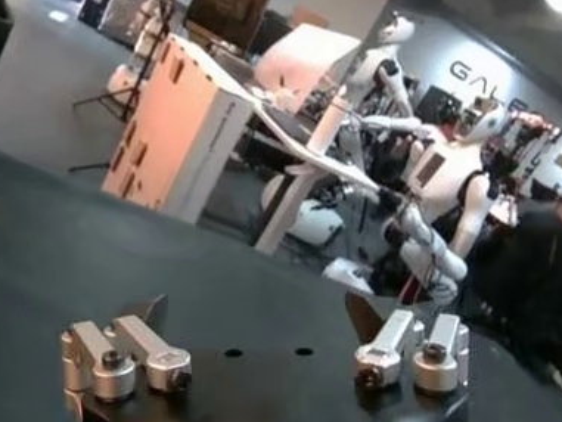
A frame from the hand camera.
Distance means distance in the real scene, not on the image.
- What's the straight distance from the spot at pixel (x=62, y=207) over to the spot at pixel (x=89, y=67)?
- 4.2 meters
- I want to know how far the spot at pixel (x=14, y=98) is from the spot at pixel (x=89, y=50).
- 2.2 meters
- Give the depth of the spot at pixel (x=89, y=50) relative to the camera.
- 4.7 meters
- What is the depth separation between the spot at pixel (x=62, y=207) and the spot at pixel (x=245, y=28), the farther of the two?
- 1.6 meters
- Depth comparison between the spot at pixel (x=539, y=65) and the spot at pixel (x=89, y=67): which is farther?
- The spot at pixel (x=539, y=65)
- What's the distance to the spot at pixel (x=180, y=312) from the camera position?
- 0.5 meters
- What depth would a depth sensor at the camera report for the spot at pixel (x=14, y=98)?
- 2.8 meters
